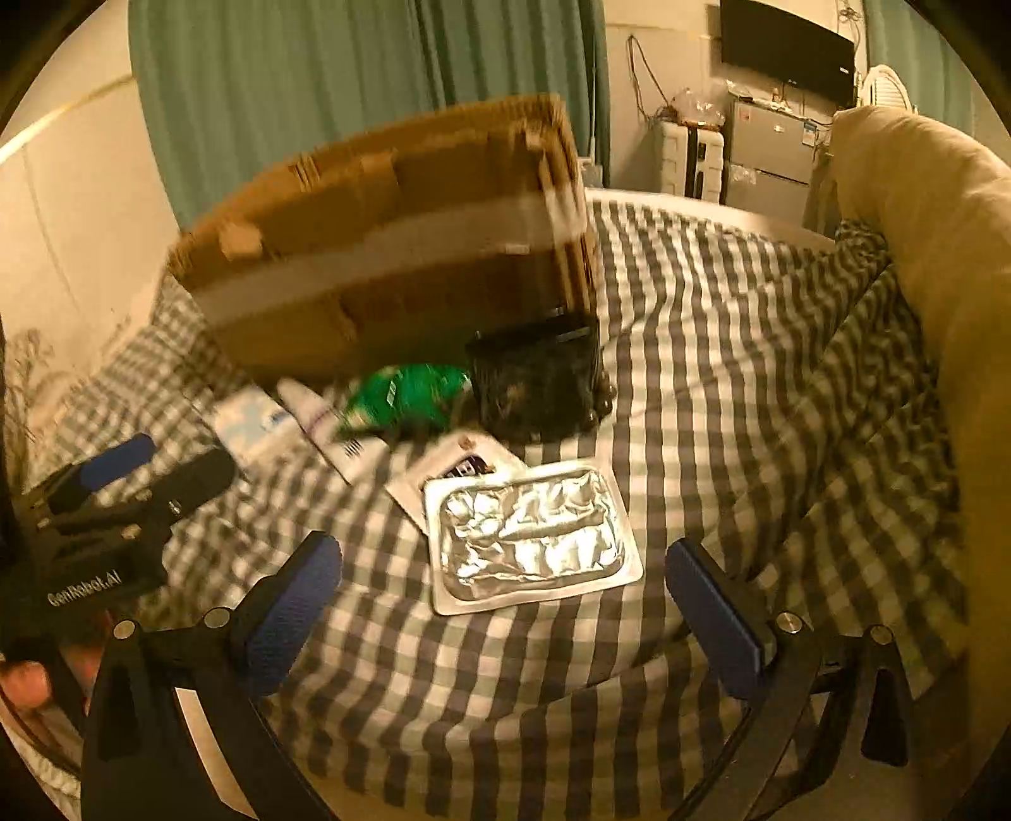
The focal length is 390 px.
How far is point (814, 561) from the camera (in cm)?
12.1
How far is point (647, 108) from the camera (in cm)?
127.0
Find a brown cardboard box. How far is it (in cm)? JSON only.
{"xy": [392, 253], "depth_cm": 18.1}
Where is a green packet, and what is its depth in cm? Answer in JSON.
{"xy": [404, 395], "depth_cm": 21.3}
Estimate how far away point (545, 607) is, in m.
0.156
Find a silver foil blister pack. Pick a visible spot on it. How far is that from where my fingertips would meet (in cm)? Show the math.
Where the fingertips would meet: pixel (507, 530), depth ≈ 12.9 cm
Silver foil blister pack: pixel (527, 537), depth ≈ 17.4 cm
Ahead = object depth − fingertip depth = 17.4 − 12.9 = 4.5 cm
Right of the fingertips ≈ 1.0 cm
Down from the fingertips ≈ 1.6 cm
Distance = √(ahead² + right² + down²) = √(4.5² + 1.0² + 1.6²) = 4.9 cm
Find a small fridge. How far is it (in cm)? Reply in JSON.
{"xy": [768, 152], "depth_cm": 98.2}
